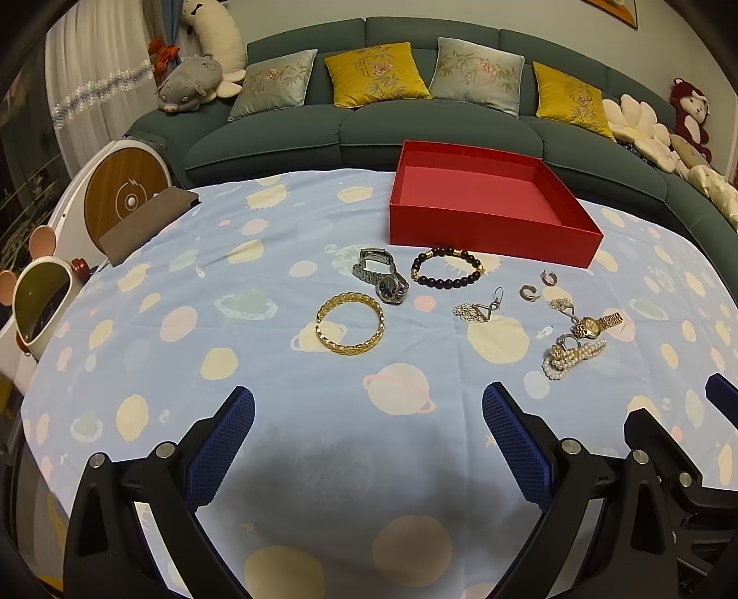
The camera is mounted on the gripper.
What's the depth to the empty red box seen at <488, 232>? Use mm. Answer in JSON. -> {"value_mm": 262}
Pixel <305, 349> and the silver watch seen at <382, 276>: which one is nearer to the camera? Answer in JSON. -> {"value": "pixel <305, 349>"}
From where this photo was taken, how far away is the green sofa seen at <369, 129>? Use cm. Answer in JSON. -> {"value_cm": 81.1}
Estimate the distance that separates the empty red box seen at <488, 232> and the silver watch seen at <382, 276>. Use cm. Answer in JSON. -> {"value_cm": 11.7}
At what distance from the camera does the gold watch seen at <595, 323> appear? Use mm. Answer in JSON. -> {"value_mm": 211}
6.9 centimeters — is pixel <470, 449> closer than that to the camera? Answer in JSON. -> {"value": false}
